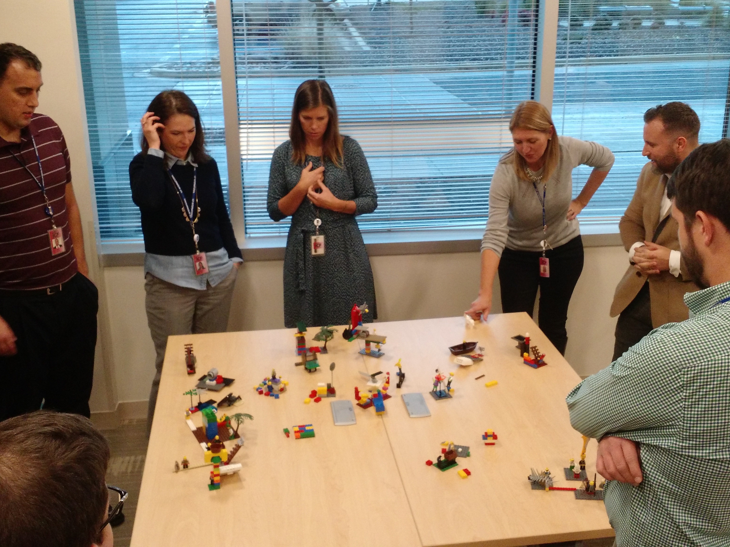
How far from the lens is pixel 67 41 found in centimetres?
336

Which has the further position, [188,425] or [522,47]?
[522,47]

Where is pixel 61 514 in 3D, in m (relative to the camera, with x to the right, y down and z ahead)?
(-0.41, 0.33, 0.97)

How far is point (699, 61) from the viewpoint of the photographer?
4003 millimetres

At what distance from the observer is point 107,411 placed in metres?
3.92

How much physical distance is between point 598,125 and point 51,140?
2890 millimetres

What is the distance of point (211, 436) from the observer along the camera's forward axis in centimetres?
211

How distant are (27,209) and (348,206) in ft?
4.55

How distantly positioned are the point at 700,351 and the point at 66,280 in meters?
2.59

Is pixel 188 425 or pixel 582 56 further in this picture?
pixel 582 56

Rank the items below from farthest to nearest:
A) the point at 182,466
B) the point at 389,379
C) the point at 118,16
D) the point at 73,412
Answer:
the point at 118,16
the point at 73,412
the point at 389,379
the point at 182,466

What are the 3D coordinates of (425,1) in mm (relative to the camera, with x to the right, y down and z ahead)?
(326, -1458, 3784)

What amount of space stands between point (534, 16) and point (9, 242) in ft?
9.47

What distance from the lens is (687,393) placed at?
127 centimetres

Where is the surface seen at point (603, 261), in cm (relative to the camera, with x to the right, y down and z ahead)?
(140, -7, 412)

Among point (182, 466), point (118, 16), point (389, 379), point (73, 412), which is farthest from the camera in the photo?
point (118, 16)

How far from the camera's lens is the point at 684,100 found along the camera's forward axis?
4.09 m

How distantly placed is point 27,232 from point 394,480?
6.01ft

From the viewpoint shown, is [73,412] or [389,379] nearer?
[389,379]

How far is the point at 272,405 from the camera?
238cm

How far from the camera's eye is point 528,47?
3941mm

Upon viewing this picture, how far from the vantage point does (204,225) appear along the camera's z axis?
3.35m

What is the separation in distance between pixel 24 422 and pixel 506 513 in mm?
1215
